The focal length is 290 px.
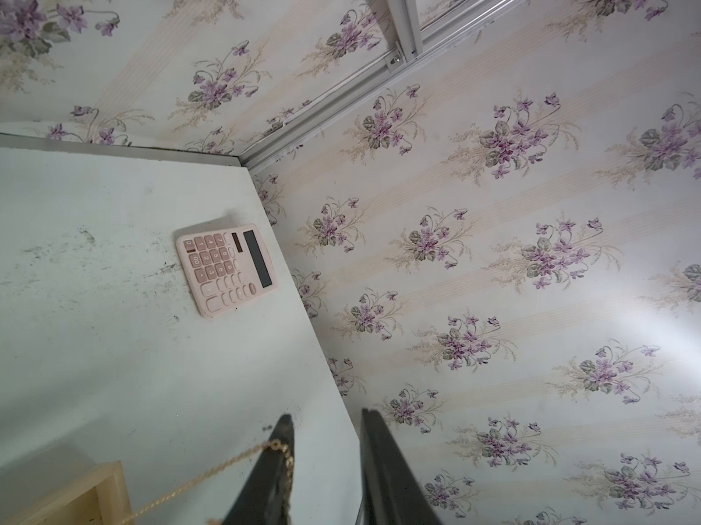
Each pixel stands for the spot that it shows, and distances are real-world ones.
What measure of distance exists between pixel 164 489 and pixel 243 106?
1.652 ft

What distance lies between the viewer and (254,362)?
0.473 meters

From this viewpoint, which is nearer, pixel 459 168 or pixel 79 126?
pixel 79 126

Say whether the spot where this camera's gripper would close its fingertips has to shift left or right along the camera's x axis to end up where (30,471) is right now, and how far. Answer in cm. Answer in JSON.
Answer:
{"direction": "left", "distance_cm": 25.1}

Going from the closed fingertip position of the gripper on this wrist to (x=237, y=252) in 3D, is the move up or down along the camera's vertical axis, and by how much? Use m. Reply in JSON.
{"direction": "up", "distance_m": 0.065}

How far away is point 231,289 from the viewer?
1.473 ft

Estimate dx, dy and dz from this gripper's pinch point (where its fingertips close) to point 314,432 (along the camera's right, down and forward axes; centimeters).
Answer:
(-6.4, 25.0, 45.7)

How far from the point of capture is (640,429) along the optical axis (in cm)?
58.7

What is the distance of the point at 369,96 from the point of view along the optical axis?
578 mm

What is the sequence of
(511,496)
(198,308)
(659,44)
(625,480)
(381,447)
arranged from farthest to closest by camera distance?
(511,496)
(625,480)
(659,44)
(198,308)
(381,447)

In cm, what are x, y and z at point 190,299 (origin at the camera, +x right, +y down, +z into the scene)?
(-22.6, 4.8, 40.1)

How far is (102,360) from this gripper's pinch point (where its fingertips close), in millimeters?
317

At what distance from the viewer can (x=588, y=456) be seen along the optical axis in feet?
2.045

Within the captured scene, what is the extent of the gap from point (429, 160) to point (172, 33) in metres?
0.446

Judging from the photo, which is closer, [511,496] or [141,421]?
[141,421]

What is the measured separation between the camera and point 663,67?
1.531 feet

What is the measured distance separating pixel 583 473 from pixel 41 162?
100.2 centimetres

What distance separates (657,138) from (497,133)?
0.226m

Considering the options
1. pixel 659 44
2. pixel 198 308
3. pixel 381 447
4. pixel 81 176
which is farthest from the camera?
pixel 659 44

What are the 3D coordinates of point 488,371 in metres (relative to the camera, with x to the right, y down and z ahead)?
(0.288, 0.216, 0.645)

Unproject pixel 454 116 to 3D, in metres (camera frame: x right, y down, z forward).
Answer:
(0.190, -0.252, 0.552)

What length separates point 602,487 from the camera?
62.8cm

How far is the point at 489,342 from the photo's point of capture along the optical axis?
2.071 feet

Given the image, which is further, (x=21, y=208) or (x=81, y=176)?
(x=81, y=176)

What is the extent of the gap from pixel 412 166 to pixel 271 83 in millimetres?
295

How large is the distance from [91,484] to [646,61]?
32.75 inches

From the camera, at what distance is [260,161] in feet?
2.129
